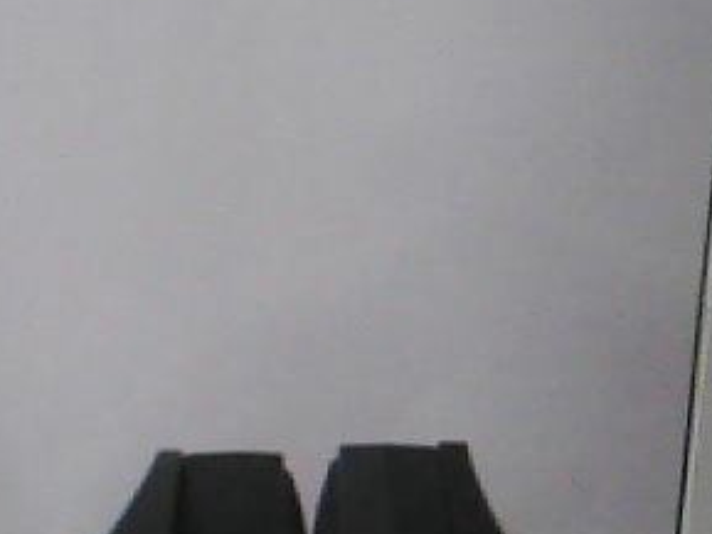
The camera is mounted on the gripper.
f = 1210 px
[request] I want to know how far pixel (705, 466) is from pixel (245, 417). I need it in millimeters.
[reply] about 188 millimeters
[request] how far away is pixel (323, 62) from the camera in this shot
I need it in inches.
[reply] about 17.8 inches
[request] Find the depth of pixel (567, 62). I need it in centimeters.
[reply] about 42.5 centimeters
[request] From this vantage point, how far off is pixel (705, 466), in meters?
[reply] about 0.466 meters
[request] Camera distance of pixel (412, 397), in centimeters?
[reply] about 49.7 centimeters
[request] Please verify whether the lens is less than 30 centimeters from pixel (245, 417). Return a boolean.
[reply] false
